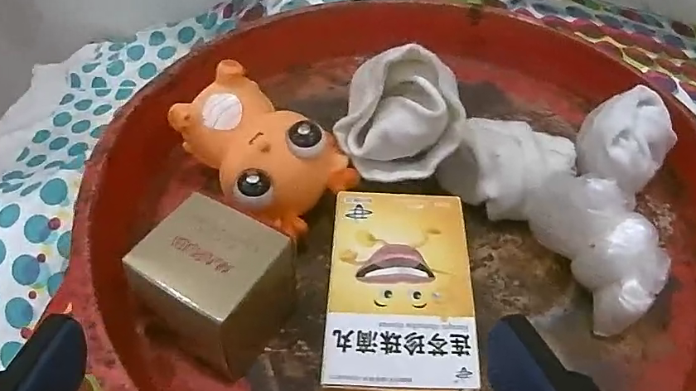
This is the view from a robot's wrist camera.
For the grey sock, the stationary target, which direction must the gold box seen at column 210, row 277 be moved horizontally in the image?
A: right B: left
A: right
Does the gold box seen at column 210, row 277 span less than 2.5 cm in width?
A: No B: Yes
A: No
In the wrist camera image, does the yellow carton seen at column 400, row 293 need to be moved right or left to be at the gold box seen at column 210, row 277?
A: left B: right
A: left
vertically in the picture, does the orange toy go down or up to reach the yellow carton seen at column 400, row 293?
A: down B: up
A: down
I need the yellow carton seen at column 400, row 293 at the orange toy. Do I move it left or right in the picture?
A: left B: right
A: left
